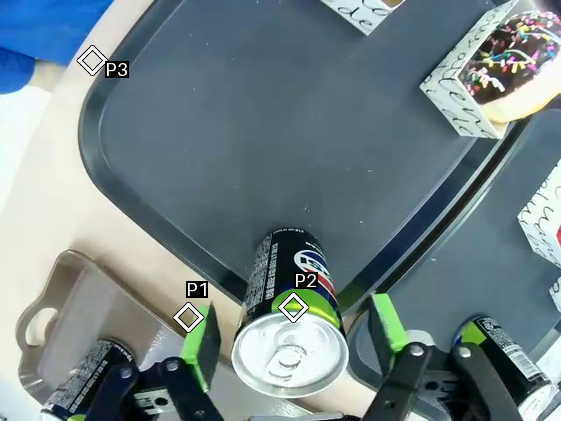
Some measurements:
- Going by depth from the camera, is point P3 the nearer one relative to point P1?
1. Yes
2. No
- 1.
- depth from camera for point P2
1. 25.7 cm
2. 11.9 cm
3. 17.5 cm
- 2.
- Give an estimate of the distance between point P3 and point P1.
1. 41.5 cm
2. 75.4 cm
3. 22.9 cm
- 3.
